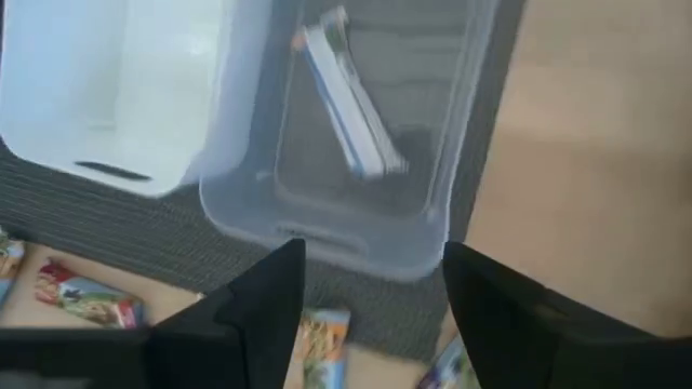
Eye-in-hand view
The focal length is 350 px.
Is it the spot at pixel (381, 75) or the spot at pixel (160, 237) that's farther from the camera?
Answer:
The spot at pixel (160, 237).
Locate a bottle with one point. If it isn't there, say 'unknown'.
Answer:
unknown
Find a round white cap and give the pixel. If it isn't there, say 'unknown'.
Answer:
unknown
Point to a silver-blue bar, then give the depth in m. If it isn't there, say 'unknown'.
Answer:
(348, 108), 0.230 metres
